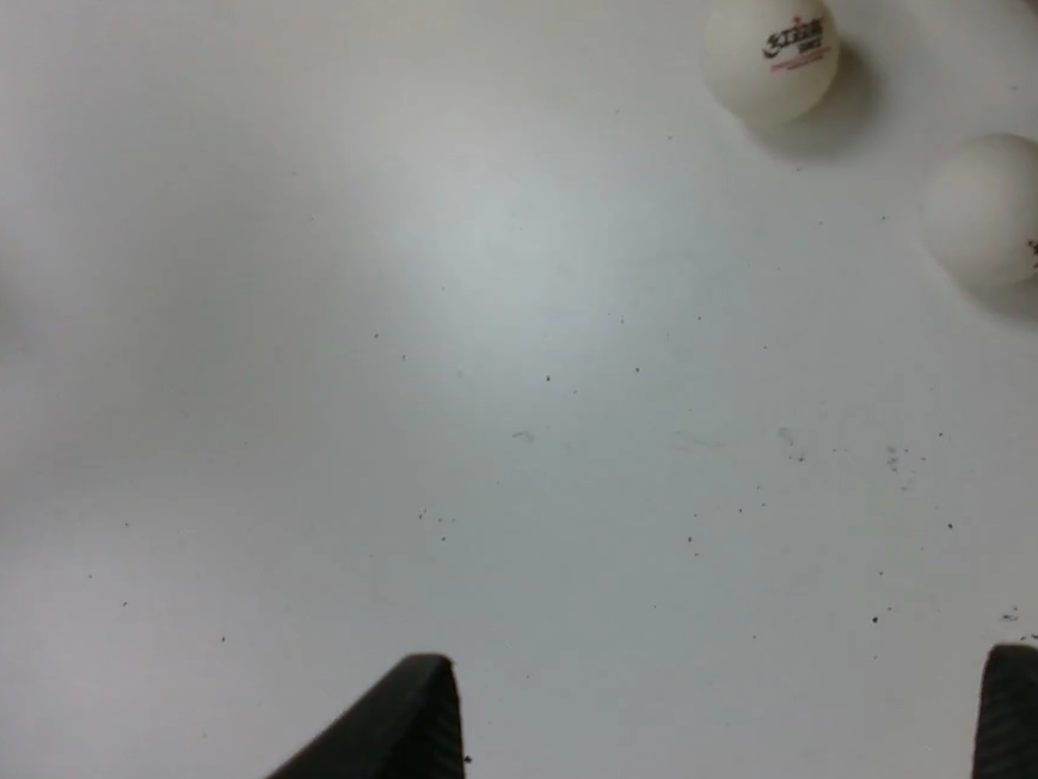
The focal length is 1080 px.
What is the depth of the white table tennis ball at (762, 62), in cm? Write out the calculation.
Physical size ≈ 3.8 cm
Edge pixels: (702, 62), (839, 62)
Size in the image = 839 − 702 = 137 px
Depth = focal length × physical size ÷ size in the image = 1080 × 3.8 ÷ 137 = 30.0 cm
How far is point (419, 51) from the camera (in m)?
0.359
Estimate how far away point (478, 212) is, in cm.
34.9
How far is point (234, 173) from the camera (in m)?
0.366
